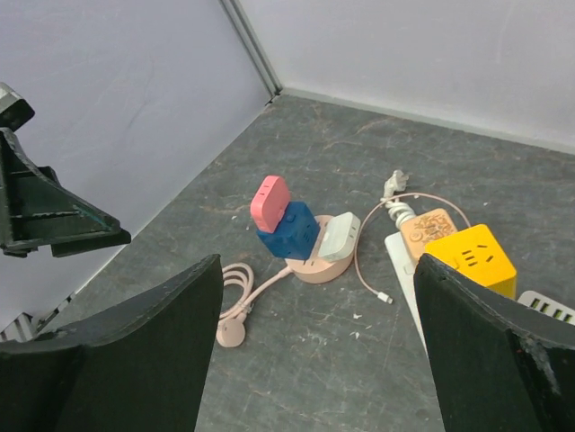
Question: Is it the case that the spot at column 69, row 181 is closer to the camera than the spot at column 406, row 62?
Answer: No.

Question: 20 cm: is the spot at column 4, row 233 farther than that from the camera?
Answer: Yes.

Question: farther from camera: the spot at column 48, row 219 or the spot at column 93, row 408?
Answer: The spot at column 48, row 219.

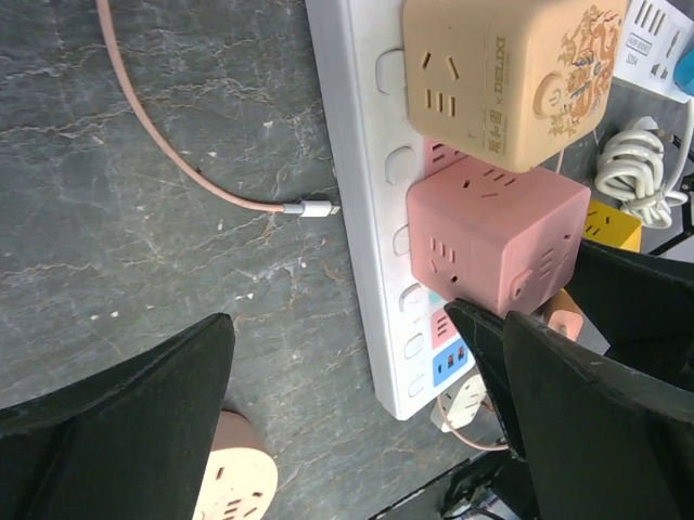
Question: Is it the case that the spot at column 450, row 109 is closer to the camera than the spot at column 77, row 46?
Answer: No.

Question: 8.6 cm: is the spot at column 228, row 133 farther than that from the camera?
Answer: Yes.

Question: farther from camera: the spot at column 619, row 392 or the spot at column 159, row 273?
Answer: The spot at column 159, row 273.

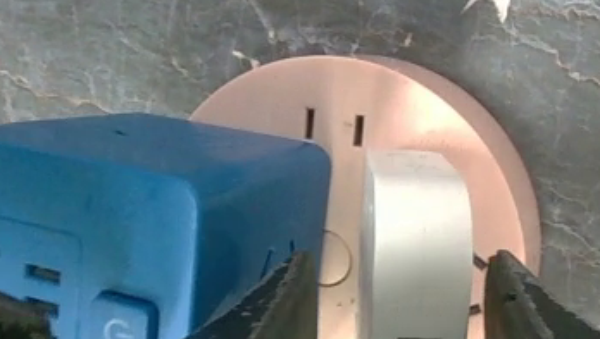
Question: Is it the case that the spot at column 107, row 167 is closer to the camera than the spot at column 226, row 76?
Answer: Yes.

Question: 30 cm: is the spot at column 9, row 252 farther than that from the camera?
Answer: No.

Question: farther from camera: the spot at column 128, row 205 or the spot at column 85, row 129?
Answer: The spot at column 85, row 129.

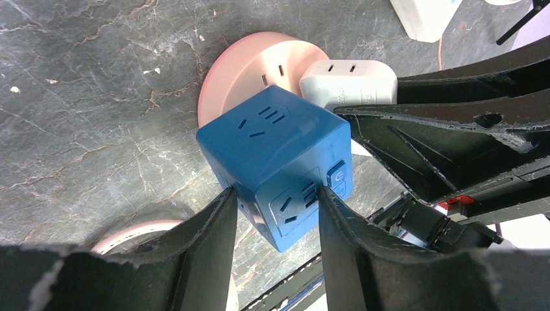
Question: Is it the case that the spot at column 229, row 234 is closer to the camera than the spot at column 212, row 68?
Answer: Yes.

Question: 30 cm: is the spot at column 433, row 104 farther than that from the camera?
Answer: No.

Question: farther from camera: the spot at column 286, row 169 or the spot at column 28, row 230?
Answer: The spot at column 28, row 230.

